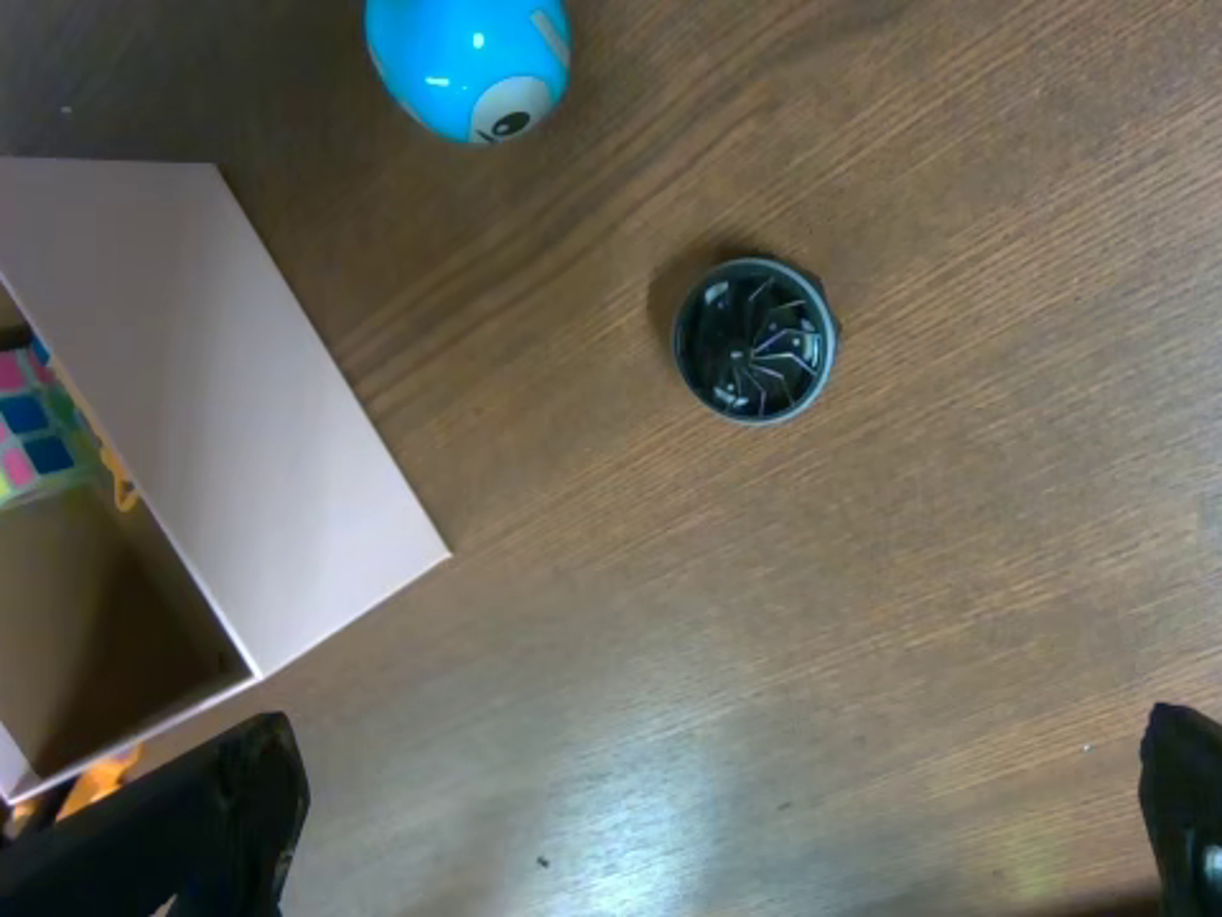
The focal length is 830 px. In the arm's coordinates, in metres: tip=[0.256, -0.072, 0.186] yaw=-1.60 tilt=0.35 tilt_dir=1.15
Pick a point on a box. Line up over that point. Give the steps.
Box: at (92, 620)
Where the gripper would land: (893, 396)
Offset right in the picture ≈ -0.362 m
Offset up in the picture ≈ -0.133 m
Picture right, in the arm's axes = (cos(yaw), sin(yaw)) = (cos(-1.60), sin(-1.60)) = (-0.029, -1.000)
Picture up, in the arm's axes = (-sin(yaw), cos(yaw)) = (1.000, -0.029)
Move = offset right × picture right + offset up × picture up = -0.362 × (-0.029, -1.000) + (-0.133) × (1.000, -0.029) = (-0.123, 0.366) m
New position = tip + move = (0.256, -0.072) + (-0.123, 0.366) = (0.133, 0.294) m
Length of the move = √((-0.123)² + 0.366²) = 0.386 m
Already lined up (within 0.02 m)? 0.386 ≥ 0.02, so no
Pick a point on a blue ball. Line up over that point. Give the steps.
Blue ball: at (472, 54)
Where the gripper would land: (893, 396)
Offset right in the picture ≈ -0.118 m
Offset up in the picture ≈ 0.100 m
Picture right, in the arm's axes = (cos(yaw), sin(yaw)) = (cos(-1.60), sin(-1.60)) = (-0.029, -1.000)
Picture up, in the arm's axes = (-sin(yaw), cos(yaw)) = (1.000, -0.029)
Move = offset right × picture right + offset up × picture up = -0.118 × (-0.029, -1.000) + 0.100 × (1.000, -0.029) = (0.103, 0.115) m
New position = tip + move = (0.256, -0.072) + (0.103, 0.115) = (0.359, 0.043) m
Length of the move = √(0.103² + 0.115²) = 0.154 m
Already lined up (within 0.02 m)? 0.154 ≥ 0.02, so no
